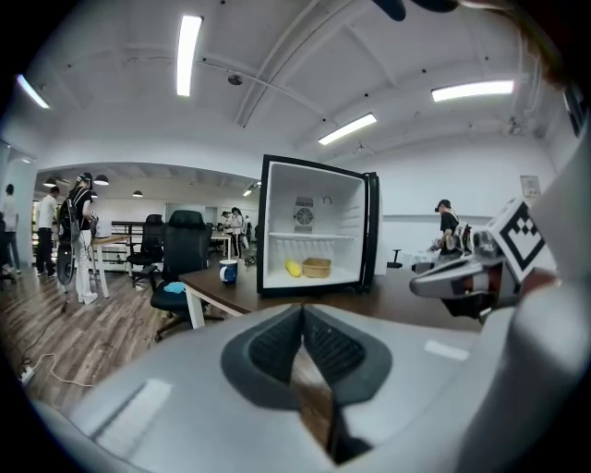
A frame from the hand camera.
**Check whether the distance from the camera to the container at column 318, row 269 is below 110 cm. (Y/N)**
Y

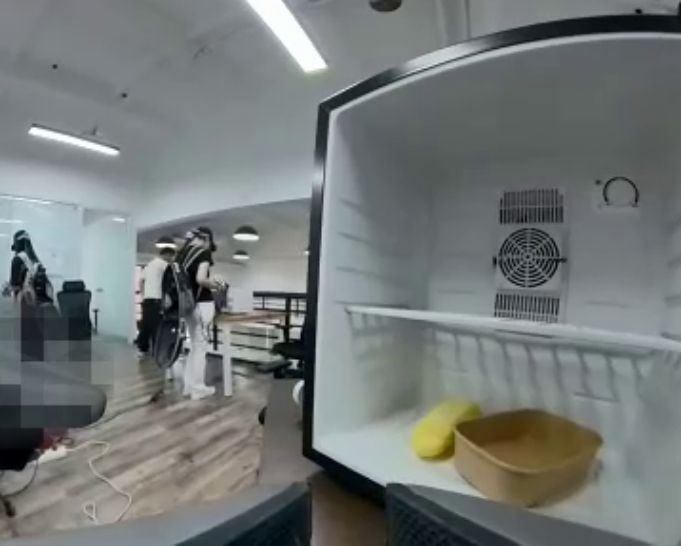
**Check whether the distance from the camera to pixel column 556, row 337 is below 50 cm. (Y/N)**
Y

